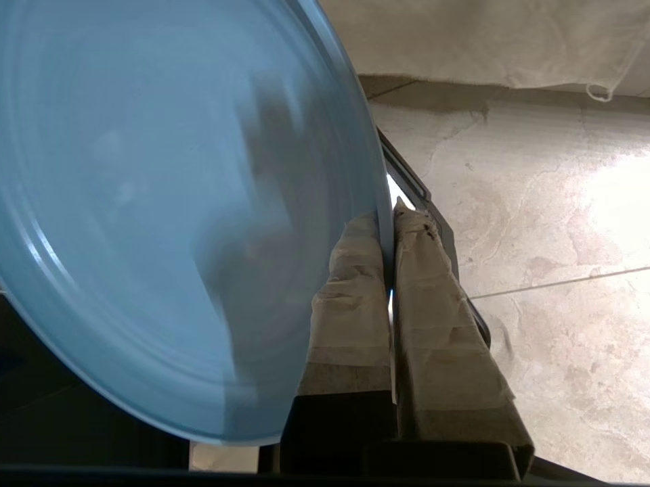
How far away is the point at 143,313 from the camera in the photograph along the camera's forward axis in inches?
7.97

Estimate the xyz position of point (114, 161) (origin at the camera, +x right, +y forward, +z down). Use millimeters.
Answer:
(-85, 181, -33)

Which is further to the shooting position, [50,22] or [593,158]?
[593,158]

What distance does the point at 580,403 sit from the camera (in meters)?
0.60

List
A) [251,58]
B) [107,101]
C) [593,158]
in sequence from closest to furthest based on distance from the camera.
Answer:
[251,58] → [107,101] → [593,158]

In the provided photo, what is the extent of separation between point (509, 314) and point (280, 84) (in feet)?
1.92

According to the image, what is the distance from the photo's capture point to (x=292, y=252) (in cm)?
16.5

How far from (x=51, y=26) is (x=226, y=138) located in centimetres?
6.9

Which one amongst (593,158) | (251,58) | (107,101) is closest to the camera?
(251,58)

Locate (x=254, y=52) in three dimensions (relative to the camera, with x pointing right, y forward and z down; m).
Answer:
(-0.021, 0.133, -0.058)

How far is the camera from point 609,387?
580 mm

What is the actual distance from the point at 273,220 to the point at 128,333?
9.3cm

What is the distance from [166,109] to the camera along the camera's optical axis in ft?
0.53

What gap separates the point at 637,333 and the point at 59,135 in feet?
2.19

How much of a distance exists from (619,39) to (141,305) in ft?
0.89

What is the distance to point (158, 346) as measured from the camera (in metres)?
0.20

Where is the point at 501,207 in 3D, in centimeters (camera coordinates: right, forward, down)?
(25.2, 60.5, -5.2)

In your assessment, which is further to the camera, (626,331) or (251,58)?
(626,331)

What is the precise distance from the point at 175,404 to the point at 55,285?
75mm

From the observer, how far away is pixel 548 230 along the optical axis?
0.58 meters

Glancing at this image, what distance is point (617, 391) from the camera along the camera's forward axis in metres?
0.58

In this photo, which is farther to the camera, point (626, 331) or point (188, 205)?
point (626, 331)

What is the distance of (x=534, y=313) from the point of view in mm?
607
